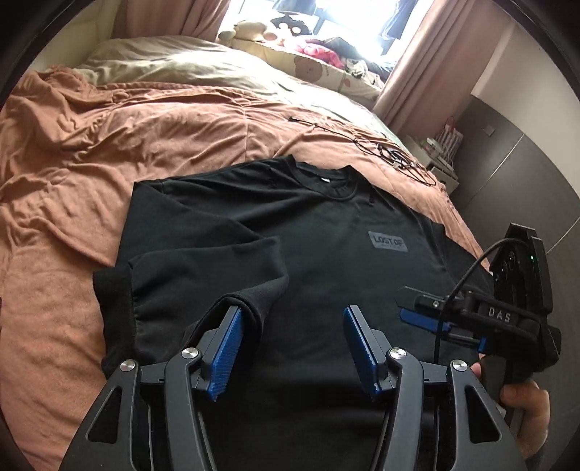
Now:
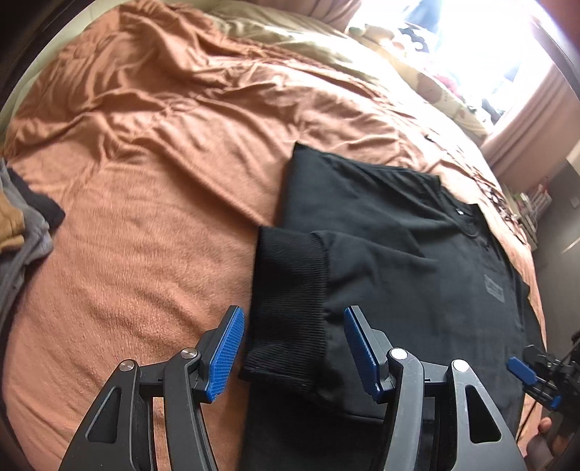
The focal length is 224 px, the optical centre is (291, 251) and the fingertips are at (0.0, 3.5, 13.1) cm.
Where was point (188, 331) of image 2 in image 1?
[81, 355]
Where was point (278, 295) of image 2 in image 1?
[108, 317]
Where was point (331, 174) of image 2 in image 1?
[162, 199]
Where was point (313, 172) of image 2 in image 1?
[144, 205]
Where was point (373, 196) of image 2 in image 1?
[211, 203]
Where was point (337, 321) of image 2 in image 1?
[153, 319]
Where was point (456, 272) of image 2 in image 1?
[320, 241]
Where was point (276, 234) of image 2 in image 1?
[103, 272]
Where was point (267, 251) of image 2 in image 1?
[99, 286]
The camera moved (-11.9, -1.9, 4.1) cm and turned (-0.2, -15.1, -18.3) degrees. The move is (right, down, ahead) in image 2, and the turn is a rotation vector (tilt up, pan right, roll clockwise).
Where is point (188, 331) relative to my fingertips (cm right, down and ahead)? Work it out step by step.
Same point in image 1: (81, 355)
Lens distortion: too large to triangulate
Estimated depth ~ 14.3 cm
Right of the camera ~ -7.4 cm
Down from the camera ~ 5.8 cm
Offset = (right, down, depth) - fingertips = (-7.4, 5.8, 14.3) - (0.0, 3.5, 13.1) = (-7.4, 2.3, 1.2) cm
Would closing now pinch that exact spot? no
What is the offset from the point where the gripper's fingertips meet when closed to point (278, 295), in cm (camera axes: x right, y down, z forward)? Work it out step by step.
Same point in image 1: (108, 317)
Lens distortion: too large to triangulate
Estimated depth ~ 14.4 cm
Right of the camera = (x - centre x) * depth / focal length = (278 - 291) * 14.4 / 224 = -0.8 cm
Down from the camera = (y - centre y) * depth / focal length = (295 - 251) * 14.4 / 224 = 2.8 cm
Offset = (right, down, depth) - fingertips = (-0.8, 2.8, 14.4) - (0.0, 3.5, 13.1) = (-0.8, -0.7, 1.3) cm
Would closing now pinch that exact spot? maybe
